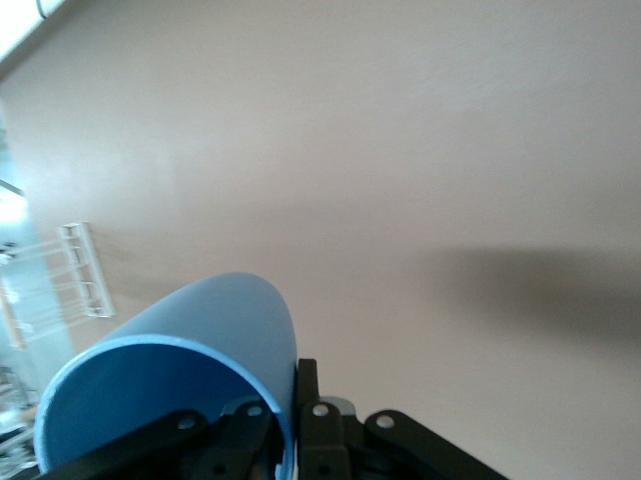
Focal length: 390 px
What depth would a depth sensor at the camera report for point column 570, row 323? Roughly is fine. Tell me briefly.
The camera sees point column 570, row 323 at a depth of 308 mm.

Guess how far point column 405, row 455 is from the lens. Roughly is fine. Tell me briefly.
Point column 405, row 455 appears at a camera distance of 97 mm.

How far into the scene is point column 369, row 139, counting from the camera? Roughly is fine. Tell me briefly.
From the viewpoint of this photo, point column 369, row 139 is 382 mm away.

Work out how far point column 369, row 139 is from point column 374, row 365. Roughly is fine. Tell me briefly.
The distance separating point column 369, row 139 and point column 374, row 365 is roughly 255 mm.

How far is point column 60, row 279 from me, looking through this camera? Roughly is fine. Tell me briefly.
The distance from the camera to point column 60, row 279 is 1082 mm.

